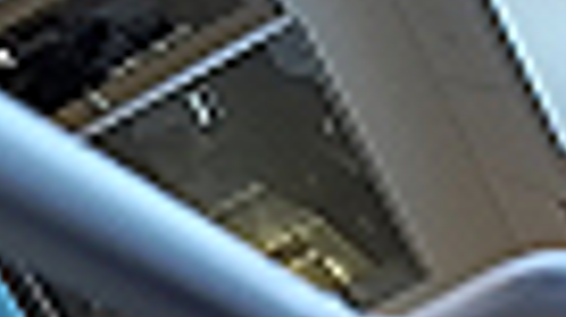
the surface at <345, 29> distance from the surface at <387, 246>: 142 cm
the surface at <428, 229> distance from viewpoint: 462 cm
camera range to the surface at <387, 95>: 442 cm
lens-to-surface at <345, 29> distance: 429 cm
the surface at <387, 246> camera distance: 488 cm
the surface at <378, 120> depth (from camera): 443 cm
the surface at <420, 187> z distance from camera: 457 cm
